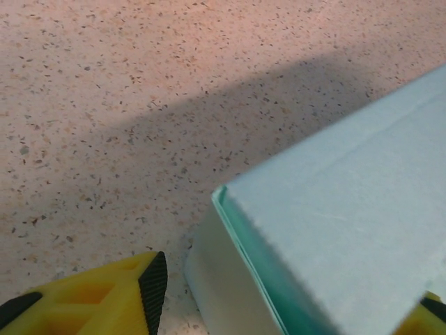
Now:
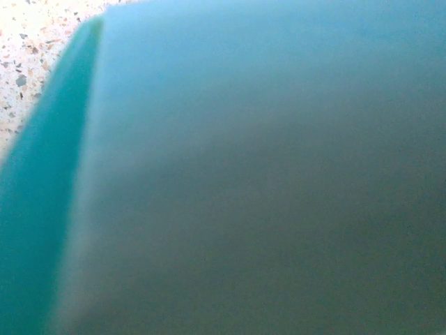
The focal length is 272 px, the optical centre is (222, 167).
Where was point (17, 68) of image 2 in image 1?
[21, 141]
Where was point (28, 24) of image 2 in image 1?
[32, 108]
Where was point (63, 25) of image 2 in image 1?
[61, 109]
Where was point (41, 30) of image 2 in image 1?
[43, 112]
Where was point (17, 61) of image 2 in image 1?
[22, 135]
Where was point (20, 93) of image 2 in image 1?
[23, 159]
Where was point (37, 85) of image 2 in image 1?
[38, 153]
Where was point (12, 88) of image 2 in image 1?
[16, 156]
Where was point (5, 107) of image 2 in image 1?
[9, 171]
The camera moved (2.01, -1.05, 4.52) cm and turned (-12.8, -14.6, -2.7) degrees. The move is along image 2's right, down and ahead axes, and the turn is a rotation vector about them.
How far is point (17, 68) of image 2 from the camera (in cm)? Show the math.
Same point in image 1: (21, 141)
Lens distortion: small
Without the rotation = (21, 141) rotated by (12.8, 14.6, 2.7) degrees = (109, 78)
Shift in x = 109 - 17 = 92 px
Pixels from centre = 109 - 222 = -113 px
Depth = (focal length * move right - pixels from centre * move ahead) / shift = (272 * 2.01 - (-113) * 4.52) / 92 = (546.72 - (-510.76)) / 92 = 1057.48 / 92 = 11.5 cm
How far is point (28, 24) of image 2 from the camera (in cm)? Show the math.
Same point in image 1: (32, 108)
Lens distortion: small
Without the rotation = (32, 108) rotated by (12.8, 14.6, 2.7) degrees = (116, 45)
Shift in x = 116 - 28 = 88 px
Pixels from centre = 116 - 222 = -106 px
Depth = (focal length * move right - pixels from centre * move ahead) / shift = (272 * 2.01 - (-106) * 4.52) / 88 = (546.72 - (-479.12)) / 88 = 1025.84 / 88 = 11.7 cm
